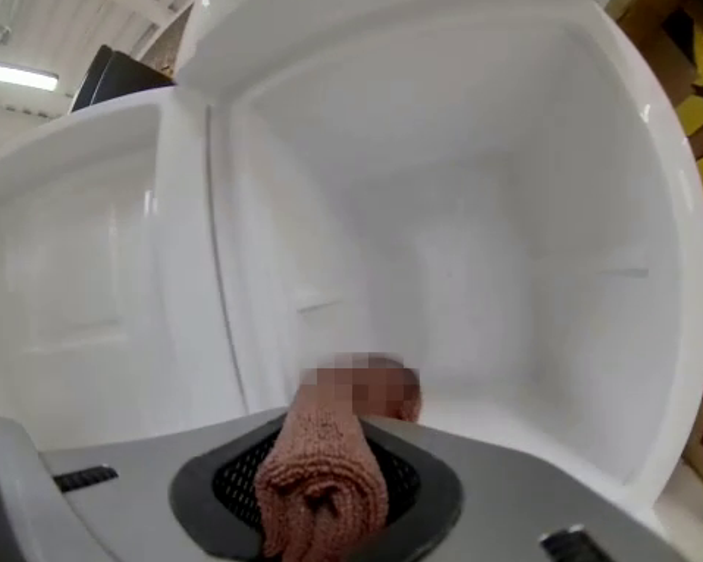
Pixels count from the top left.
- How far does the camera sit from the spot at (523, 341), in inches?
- 8.5 in
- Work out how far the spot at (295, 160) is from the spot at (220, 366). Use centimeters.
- 16.4 cm
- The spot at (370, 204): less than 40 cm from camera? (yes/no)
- yes
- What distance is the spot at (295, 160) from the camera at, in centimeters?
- 16.8 cm
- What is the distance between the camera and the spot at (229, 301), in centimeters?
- 11.3 cm
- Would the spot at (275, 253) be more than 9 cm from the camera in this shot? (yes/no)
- yes
